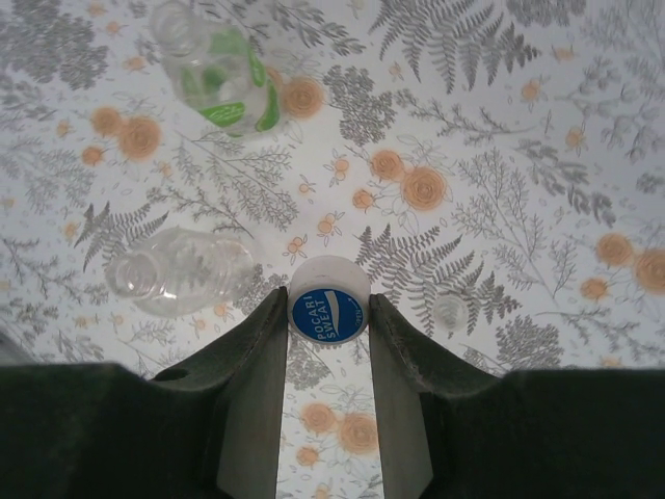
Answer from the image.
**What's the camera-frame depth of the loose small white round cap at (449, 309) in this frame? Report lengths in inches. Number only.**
14.8

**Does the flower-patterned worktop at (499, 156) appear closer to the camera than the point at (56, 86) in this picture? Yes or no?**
Yes.

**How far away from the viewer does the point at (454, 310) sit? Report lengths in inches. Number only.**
14.8

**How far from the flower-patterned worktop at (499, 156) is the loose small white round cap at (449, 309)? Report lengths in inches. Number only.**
5.8

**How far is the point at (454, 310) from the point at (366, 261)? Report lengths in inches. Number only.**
3.7

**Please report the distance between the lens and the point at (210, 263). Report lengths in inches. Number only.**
15.9

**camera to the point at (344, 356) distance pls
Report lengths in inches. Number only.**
15.3

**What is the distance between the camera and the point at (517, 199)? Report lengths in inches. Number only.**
14.6

